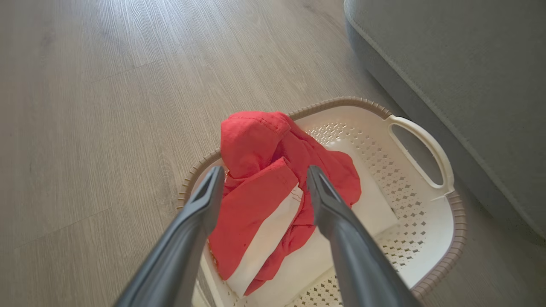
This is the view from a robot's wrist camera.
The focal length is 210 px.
Weighing pixel [321, 276] against the clothing seen at [256, 145] for camera distance, the nearer is the clothing seen at [256, 145].
A string stretched from the basket seen at [456, 221] to the grey seat seen at [448, 64] would measure 8.6 inches.
The basket seen at [456, 221] sits 9.2 inches from the camera.
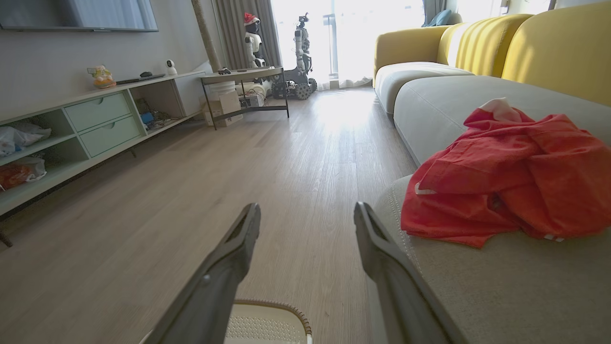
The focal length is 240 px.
Weighing the dark-legged side table seen at [243, 76] against pixel [304, 266] for camera distance, the nearer is pixel [304, 266].
A string stretched from the dark-legged side table seen at [243, 76] to pixel [434, 57] would measure 74.1 inches.
Pixel [187, 106] sits 82.0 inches from the camera.
